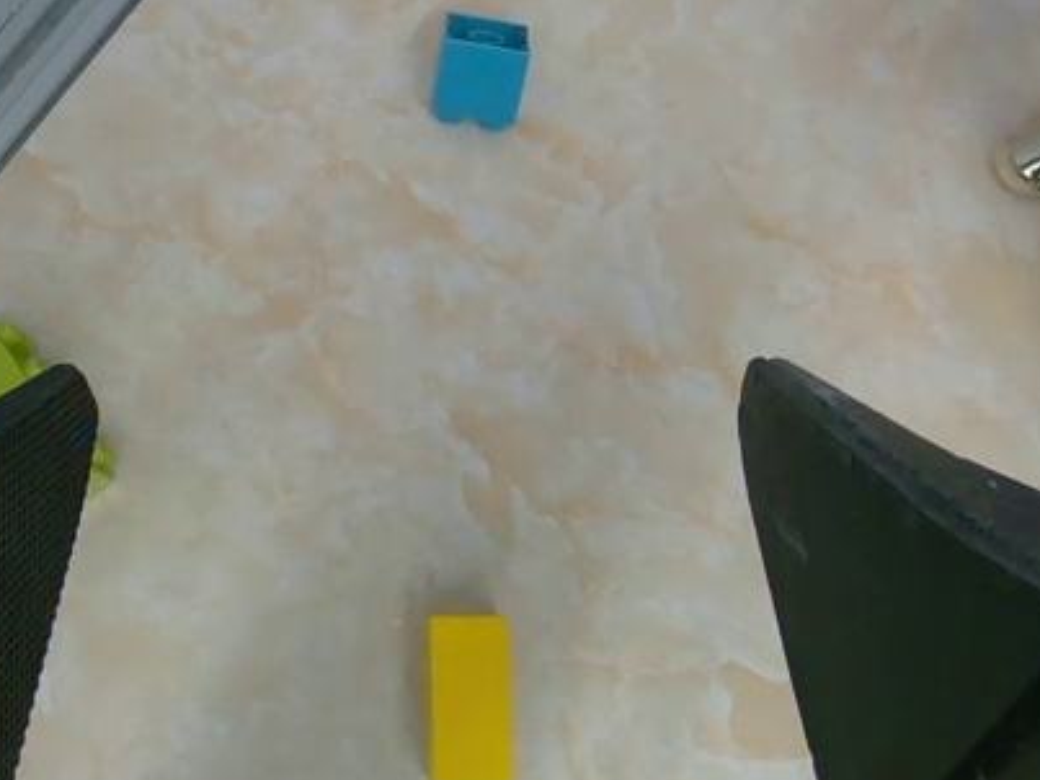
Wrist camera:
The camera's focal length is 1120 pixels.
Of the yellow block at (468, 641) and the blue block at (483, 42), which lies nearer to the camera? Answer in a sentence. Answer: Of the yellow block at (468, 641) and the blue block at (483, 42), the one in front from the camera's view is the yellow block.
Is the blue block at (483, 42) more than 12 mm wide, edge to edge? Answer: Yep
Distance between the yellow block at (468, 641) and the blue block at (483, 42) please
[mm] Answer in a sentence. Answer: The vector from the yellow block at (468, 641) to the blue block at (483, 42) has a length of 202 mm.
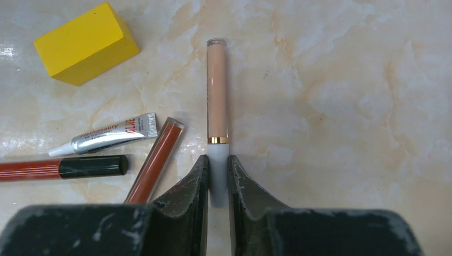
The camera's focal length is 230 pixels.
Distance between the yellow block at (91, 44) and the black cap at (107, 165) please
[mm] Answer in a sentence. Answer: The vector from the yellow block at (91, 44) to the black cap at (107, 165) has a length of 73 mm.
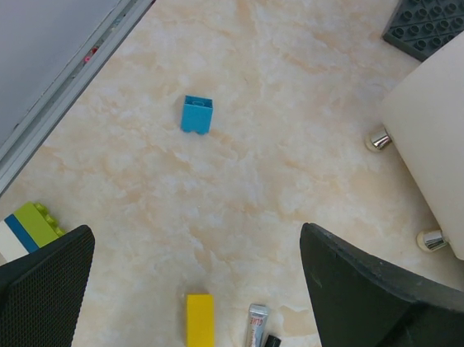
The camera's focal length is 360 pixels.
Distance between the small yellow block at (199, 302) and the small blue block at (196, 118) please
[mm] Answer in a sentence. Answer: The vector from the small yellow block at (199, 302) to the small blue block at (196, 118) has a length of 188 mm.
